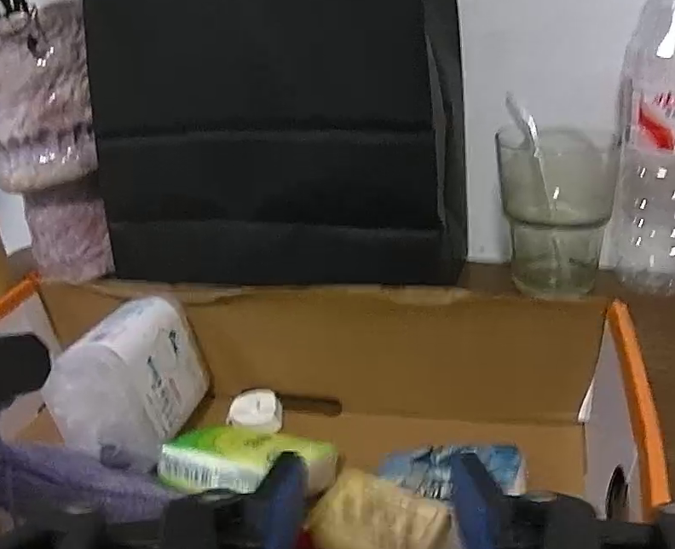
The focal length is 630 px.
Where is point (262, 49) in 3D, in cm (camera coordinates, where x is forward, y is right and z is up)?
(37.2, -4.7, 13.8)

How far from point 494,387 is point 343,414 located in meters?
0.080

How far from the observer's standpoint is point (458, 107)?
424 mm

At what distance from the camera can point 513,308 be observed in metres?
0.276

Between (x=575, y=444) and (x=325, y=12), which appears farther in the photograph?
(x=325, y=12)

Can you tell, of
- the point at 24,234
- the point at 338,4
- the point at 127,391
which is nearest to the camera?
the point at 127,391

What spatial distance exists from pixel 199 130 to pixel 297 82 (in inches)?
3.14

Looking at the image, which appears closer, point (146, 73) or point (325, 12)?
point (325, 12)

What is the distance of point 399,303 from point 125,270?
26.5 centimetres

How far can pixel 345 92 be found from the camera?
36.2 centimetres

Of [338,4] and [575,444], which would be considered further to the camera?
[338,4]

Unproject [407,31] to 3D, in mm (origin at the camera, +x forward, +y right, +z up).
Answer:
(331, 37, 134)

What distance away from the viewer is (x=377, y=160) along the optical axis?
37.1 centimetres

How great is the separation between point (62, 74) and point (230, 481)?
14.23 inches

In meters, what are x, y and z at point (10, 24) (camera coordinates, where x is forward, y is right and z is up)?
(0.413, -0.252, 0.194)

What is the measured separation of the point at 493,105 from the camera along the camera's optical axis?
446 millimetres

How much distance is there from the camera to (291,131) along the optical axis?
386mm

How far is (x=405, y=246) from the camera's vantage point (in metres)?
0.388

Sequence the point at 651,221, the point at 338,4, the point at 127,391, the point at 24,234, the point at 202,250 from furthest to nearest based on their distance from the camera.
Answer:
the point at 24,234, the point at 202,250, the point at 651,221, the point at 338,4, the point at 127,391

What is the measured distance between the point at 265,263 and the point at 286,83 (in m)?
0.123

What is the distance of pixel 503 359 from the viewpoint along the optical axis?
11.37 inches

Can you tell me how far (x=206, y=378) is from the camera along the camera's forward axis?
33.7 cm

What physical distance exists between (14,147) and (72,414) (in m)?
0.296
